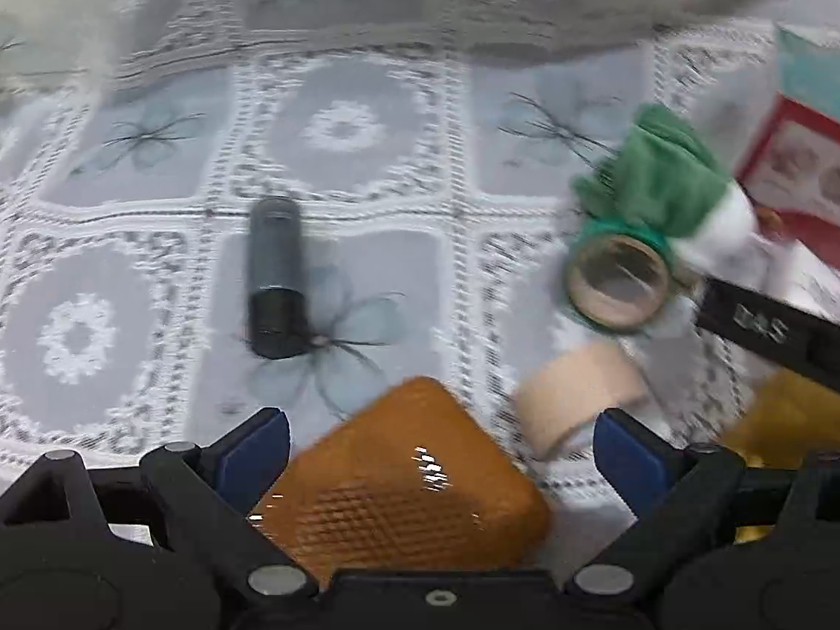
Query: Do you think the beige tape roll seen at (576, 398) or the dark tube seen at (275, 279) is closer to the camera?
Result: beige tape roll
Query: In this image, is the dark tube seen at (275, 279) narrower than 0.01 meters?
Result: nope
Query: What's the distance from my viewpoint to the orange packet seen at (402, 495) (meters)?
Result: 0.181
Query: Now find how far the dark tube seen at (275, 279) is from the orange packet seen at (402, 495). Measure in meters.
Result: 0.101
